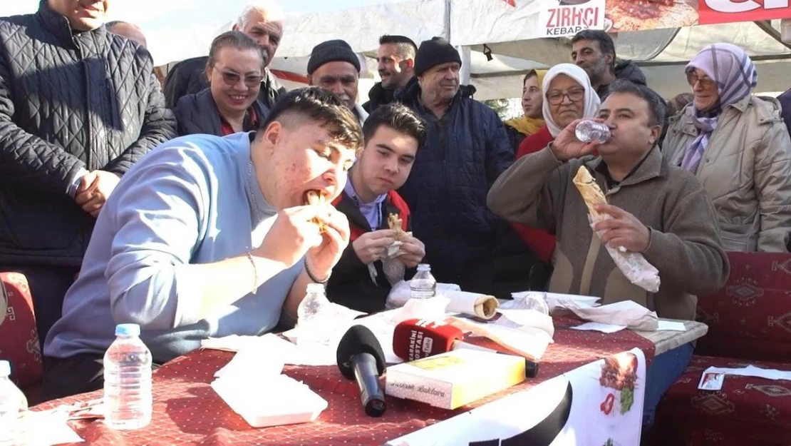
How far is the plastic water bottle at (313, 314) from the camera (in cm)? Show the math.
Opposite edges: (312, 282), (314, 346)
Physical size across the view ≈ 19.4 cm
Size in the image = √((314 - 312)² + (346 - 282)²) = 64 px
Focal length ≈ 770 px
Distance = focal length · physical size / size in the image = 770 · 19.4 / 64 = 233.4 cm
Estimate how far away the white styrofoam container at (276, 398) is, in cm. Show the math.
Opposite edges: (211, 383), (328, 404)
Physical size across the view ≈ 23.9 cm
Size in the image = √((328 - 211)² + (404 - 383)²) = 119 px
Distance = focal length · physical size / size in the image = 770 · 23.9 / 119 = 154.6 cm
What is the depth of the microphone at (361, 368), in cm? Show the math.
Opposite edges: (342, 337), (385, 410)
Physical size across the view ≈ 19.4 cm
Size in the image = √((385 - 342)² + (410 - 337)²) = 85 px
Distance = focal length · physical size / size in the image = 770 · 19.4 / 85 = 175.7 cm
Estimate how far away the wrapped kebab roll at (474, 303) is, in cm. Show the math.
Opposite edges: (443, 295), (499, 304)
Physical size across the view ≈ 19.5 cm
Size in the image = √((499 - 443)² + (304 - 295)²) = 57 px
Distance = focal length · physical size / size in the image = 770 · 19.5 / 57 = 263.4 cm
